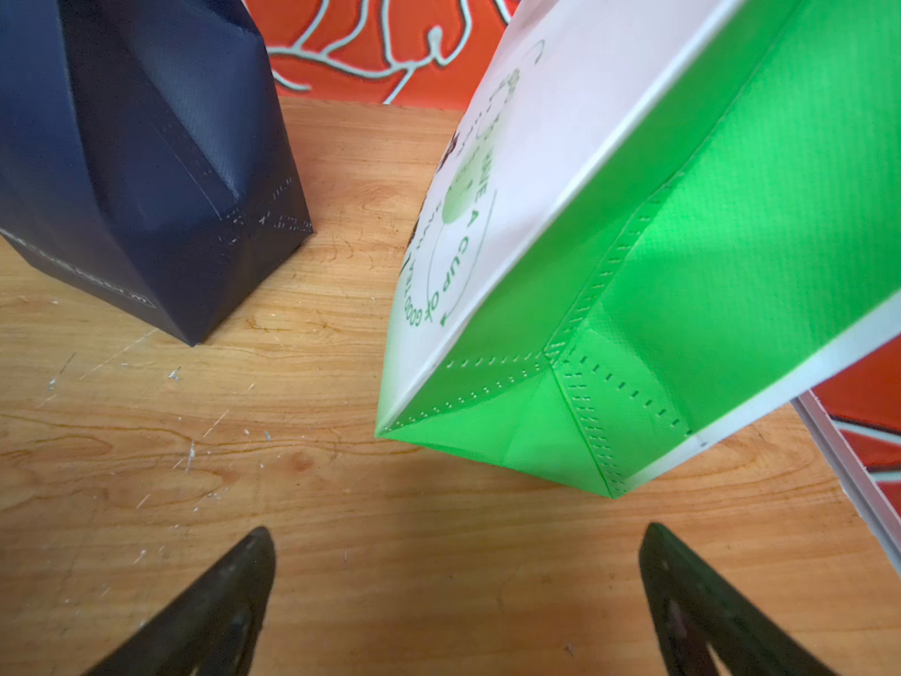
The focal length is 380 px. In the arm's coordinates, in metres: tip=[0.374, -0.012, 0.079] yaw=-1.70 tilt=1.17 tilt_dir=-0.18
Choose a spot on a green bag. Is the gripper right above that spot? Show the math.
Green bag: at (720, 188)
Going straight down, the gripper lands at: (442, 590)
Offset right in the image ≈ 0.055 m
Offset up in the image ≈ 0.060 m
Image right, in the arm's axes = (cos(yaw), sin(yaw)) = (cos(-1.70), sin(-1.70)) = (-0.129, -0.992)
Image up, in the arm's axes = (-sin(yaw), cos(yaw)) = (0.992, -0.129)
Move = offset right · image right + offset up · image up = 0.055 · (-0.129, -0.992) + 0.060 · (0.992, -0.129) = (0.052, -0.062) m
Goal = tip + move = (0.374, -0.012) + (0.052, -0.062) = (0.426, -0.074) m
Distance to move = √(0.052² + (-0.062)²) = 0.081 m
Lined up (within 0.02 m)? 0.081 ≥ 0.02, so no
